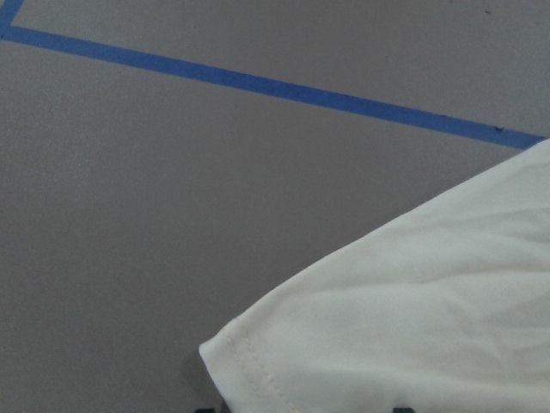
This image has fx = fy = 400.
the spot at pixel (133,172) camera range (centimetres): 18.7
viewer distance to the spot at pixel (356,70) (centimetres): 21.1
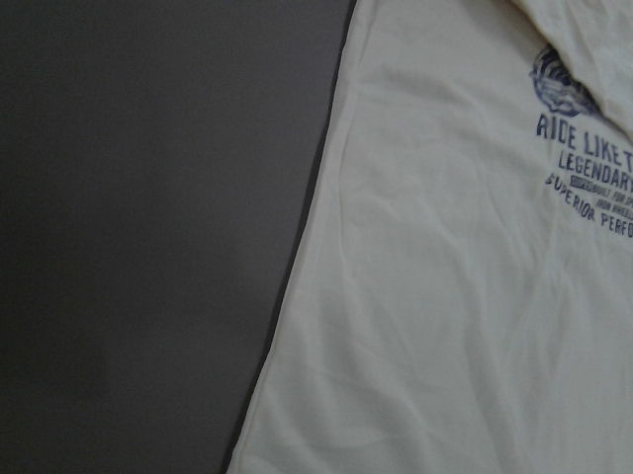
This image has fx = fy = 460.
the spot at pixel (208,273) camera range (centimetres): 21.1
viewer distance to the spot at pixel (216,398) (centimetres): 20.7
